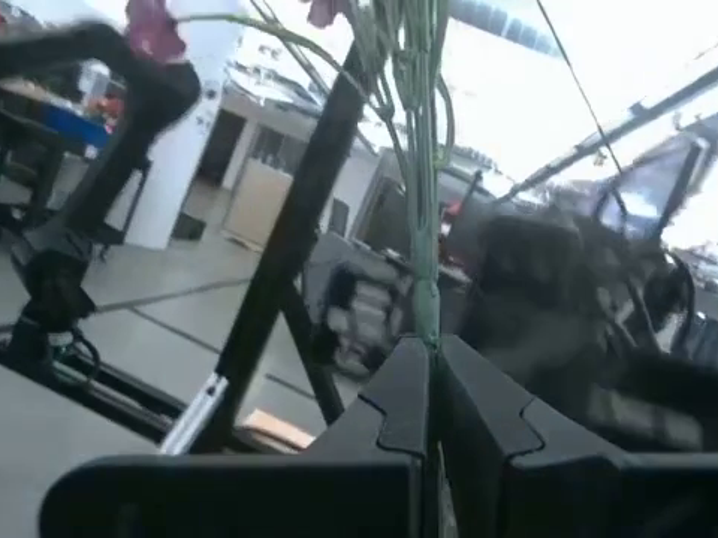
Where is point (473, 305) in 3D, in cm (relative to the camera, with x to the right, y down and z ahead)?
(5.4, 1.7, 22.7)

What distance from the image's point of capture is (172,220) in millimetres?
4128

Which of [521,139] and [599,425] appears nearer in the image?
[599,425]

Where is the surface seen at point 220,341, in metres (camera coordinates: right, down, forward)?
(-0.865, 0.457, 3.089)

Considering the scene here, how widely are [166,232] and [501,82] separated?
2.928 metres

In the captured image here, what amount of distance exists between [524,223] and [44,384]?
1.916 ft

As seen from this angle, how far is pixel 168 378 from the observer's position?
2415 millimetres

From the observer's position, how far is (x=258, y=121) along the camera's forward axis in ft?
16.073

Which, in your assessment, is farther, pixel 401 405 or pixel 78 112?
pixel 78 112

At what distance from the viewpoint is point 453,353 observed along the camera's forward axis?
9.4 centimetres

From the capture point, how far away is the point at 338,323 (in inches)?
10.02

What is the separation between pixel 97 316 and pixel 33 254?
2.451 m

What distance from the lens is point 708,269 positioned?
3660mm

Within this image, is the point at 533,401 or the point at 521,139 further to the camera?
the point at 521,139

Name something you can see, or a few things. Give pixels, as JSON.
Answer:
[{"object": "stems", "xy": [424, 224]}]

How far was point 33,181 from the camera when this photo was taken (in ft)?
10.827

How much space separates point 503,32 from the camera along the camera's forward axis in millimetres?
3347

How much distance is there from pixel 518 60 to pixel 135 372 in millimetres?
3118
